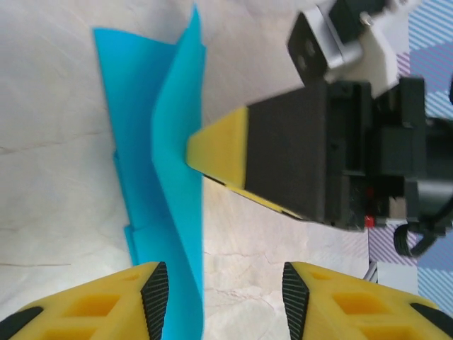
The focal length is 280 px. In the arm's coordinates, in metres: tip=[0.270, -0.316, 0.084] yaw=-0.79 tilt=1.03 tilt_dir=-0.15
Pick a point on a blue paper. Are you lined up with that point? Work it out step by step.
Blue paper: at (153, 78)
Going straight down, the gripper lands at: (113, 252)
Offset right in the image ≈ 0.017 m
Offset up in the image ≈ 0.090 m
Image right, in the arm's axes = (cos(yaw), sin(yaw)) = (cos(-0.79), sin(-0.79)) = (0.704, -0.710)
Image up, in the arm's axes = (-sin(yaw), cos(yaw)) = (0.710, 0.704)
Move = offset right × image right + offset up × image up = 0.017 × (0.704, -0.710) + 0.090 × (0.710, 0.704) = (0.076, 0.051) m
Target = tip + move = (0.270, -0.316) + (0.076, 0.051) = (0.346, -0.265) m
Distance to move = √(0.076² + 0.051²) = 0.092 m
Lined up (within 0.02 m)? 0.092 ≥ 0.02, so no
